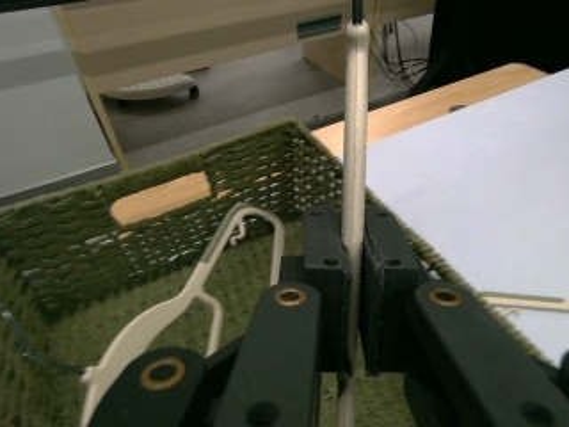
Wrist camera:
the basket @ column 152, row 173 z-depth (centimetres): 31.1
the bar @ column 354, row 125 z-depth (centimetres): 8.6
the spot at column 9, row 358 z-depth (centimetres): 24.8
the spot at column 66, row 27 z-depth (centimetres): 116.9
